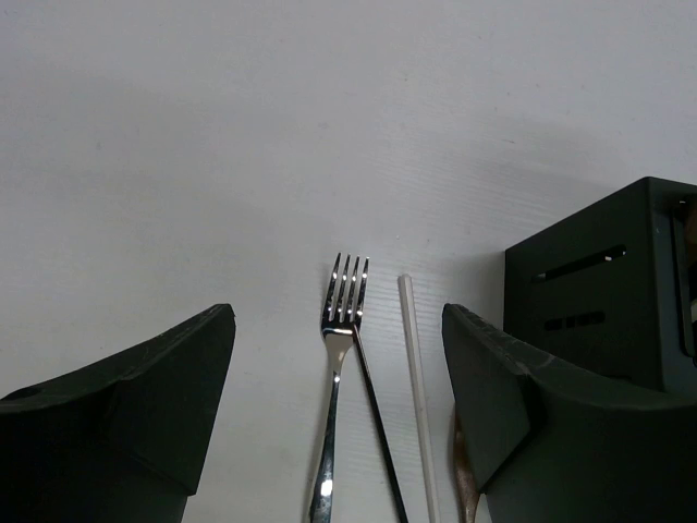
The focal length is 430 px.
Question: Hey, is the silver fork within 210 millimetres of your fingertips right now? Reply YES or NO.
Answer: YES

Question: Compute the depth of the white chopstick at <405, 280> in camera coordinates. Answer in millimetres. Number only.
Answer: 295

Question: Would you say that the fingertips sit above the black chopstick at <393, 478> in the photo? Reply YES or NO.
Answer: YES

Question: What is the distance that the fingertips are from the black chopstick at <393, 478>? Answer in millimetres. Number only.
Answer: 165

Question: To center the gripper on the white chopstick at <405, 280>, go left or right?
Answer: right

